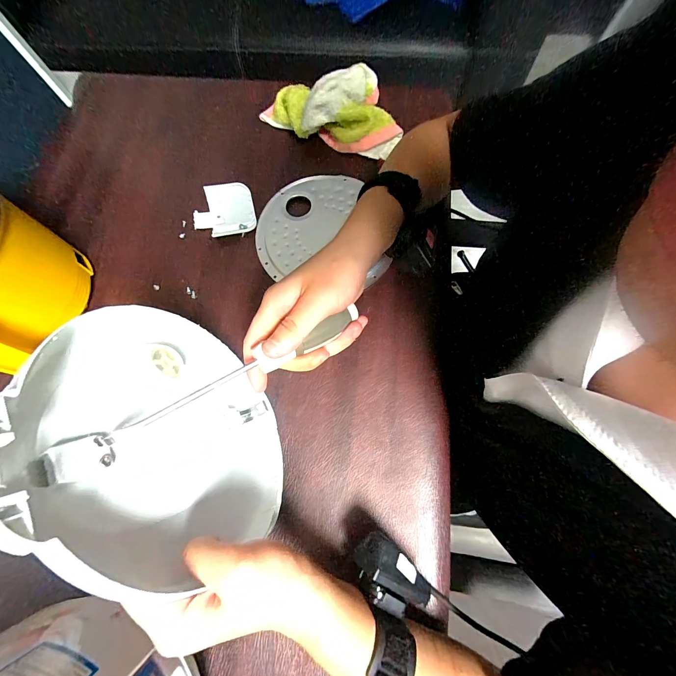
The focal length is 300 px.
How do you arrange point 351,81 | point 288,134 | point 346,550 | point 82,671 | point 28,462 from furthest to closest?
1. point 288,134
2. point 351,81
3. point 346,550
4. point 82,671
5. point 28,462

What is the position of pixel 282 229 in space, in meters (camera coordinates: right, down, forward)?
(-0.073, -0.142, 0.400)

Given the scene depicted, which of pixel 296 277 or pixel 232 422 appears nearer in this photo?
pixel 296 277

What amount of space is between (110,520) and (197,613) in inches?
2.93

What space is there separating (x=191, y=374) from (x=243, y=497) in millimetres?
128

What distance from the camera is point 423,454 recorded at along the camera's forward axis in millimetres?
321

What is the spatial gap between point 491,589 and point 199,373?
44.0cm

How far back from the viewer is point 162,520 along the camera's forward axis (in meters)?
0.209

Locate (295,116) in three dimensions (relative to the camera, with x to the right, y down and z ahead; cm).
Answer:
(-6.4, -33.0, 45.3)

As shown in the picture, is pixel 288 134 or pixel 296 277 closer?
pixel 296 277

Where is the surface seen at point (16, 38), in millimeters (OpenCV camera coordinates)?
(-448, -418, 425)

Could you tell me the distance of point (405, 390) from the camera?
1.126 feet

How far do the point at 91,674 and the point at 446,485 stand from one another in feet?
0.985

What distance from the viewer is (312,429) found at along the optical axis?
334mm

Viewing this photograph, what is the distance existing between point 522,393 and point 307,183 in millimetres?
371

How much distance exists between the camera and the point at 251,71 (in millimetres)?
484

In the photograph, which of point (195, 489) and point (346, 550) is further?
point (346, 550)

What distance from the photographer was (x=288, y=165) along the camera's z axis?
20.86 inches

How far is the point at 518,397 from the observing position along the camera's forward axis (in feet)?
0.749

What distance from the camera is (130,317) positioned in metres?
0.239

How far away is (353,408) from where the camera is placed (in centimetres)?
33.9

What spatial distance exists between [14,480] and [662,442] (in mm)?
299

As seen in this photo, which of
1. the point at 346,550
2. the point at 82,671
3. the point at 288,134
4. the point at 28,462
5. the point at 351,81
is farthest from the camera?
the point at 288,134
